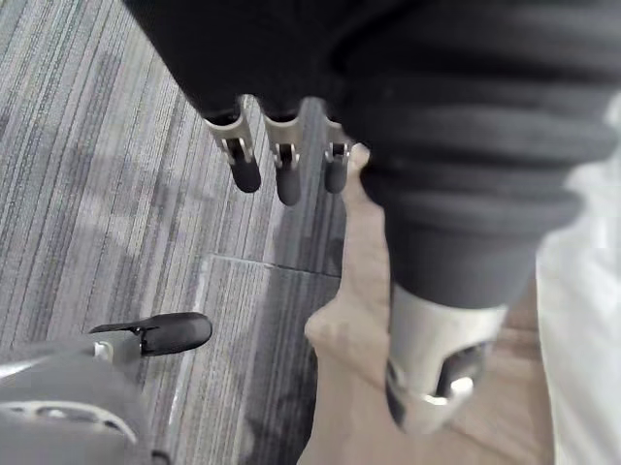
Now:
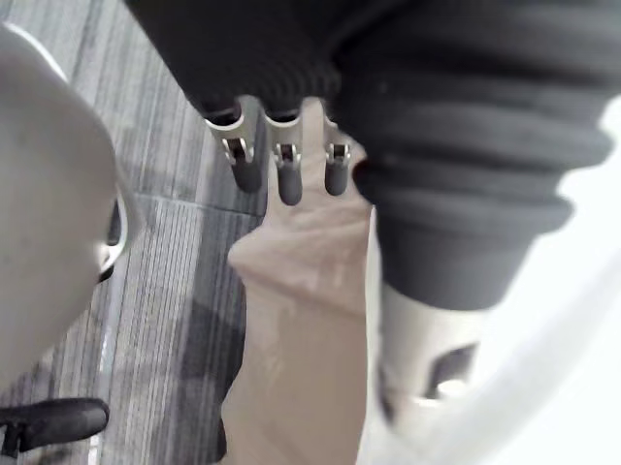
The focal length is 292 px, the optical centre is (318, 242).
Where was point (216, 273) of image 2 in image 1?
[278, 328]
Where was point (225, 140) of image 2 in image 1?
on the gripper
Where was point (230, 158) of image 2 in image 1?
on the gripper
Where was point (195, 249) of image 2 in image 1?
[260, 307]
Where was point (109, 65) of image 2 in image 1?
[195, 140]
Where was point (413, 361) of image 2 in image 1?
on the gripper
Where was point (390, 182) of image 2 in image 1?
on the gripper
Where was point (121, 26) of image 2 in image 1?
hidden
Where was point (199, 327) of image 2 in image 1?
[260, 383]
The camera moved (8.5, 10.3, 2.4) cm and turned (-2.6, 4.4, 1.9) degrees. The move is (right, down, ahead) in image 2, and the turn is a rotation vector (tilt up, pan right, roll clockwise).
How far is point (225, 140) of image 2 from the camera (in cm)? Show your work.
In image 1: it moves with the camera, so can't triangulate
Estimated depth: about 13.2 cm
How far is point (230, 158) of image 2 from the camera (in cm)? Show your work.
In image 1: it moves with the camera, so can't triangulate
Estimated depth: about 14.5 cm
